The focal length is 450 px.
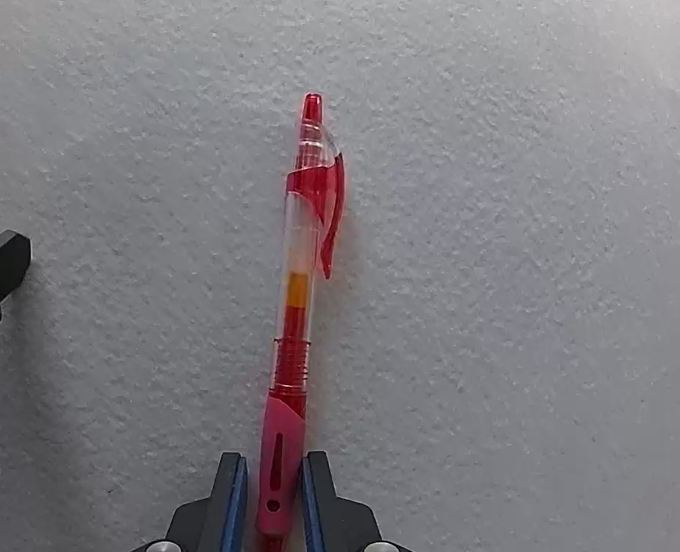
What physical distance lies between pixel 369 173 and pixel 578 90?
3.65 inches

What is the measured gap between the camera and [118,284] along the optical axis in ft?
0.37

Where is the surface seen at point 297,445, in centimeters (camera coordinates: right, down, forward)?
(-1.0, 4.3, 10.9)

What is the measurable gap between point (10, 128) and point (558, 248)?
0.586 feet

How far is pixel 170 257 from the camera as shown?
0.12 metres

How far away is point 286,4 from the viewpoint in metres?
0.13

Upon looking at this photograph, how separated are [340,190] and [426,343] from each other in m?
0.05

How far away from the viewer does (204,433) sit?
111mm

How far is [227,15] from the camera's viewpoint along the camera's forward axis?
0.413 ft

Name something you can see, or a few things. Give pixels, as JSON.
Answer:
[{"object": "clear barrel", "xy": [300, 318]}]

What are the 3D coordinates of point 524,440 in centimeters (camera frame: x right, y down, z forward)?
(5.9, 4.8, 12.5)

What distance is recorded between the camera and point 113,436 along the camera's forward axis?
4.23 inches

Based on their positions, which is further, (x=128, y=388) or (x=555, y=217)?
(x=555, y=217)

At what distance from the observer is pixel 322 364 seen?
11.8 centimetres

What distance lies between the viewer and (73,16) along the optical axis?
119 mm

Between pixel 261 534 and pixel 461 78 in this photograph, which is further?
pixel 461 78

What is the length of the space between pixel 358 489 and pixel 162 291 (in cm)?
7.7
